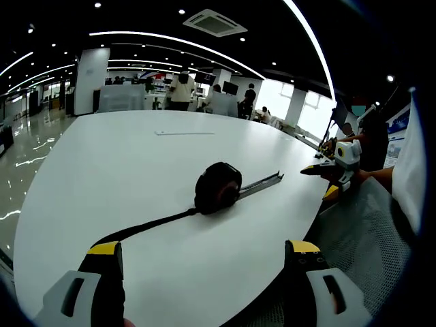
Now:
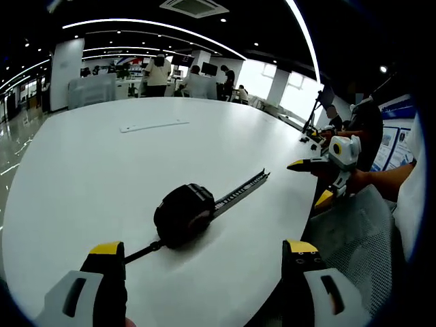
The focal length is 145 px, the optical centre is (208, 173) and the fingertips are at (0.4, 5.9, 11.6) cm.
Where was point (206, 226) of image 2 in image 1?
[232, 203]
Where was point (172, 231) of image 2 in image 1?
[206, 200]
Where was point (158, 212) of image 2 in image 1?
[198, 182]
